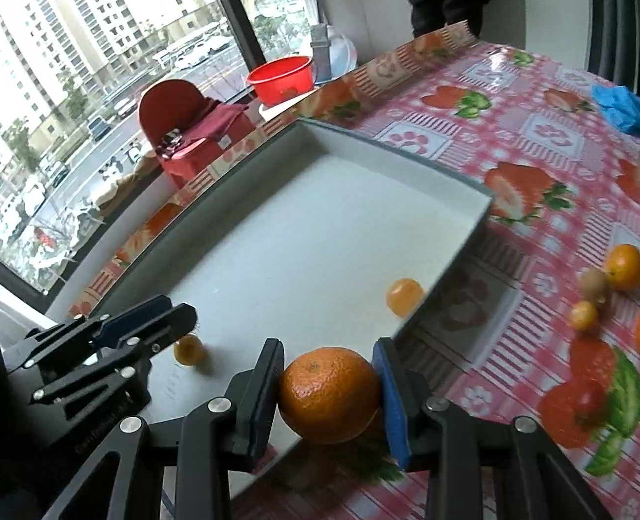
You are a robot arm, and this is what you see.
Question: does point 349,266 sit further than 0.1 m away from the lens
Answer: yep

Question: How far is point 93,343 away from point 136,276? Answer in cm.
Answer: Close to 11.1 cm.

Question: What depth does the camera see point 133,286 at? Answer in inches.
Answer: Depth: 9.5 in.

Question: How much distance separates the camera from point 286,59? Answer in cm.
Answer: 134.0 cm or so.

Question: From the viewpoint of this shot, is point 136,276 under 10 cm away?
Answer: nope

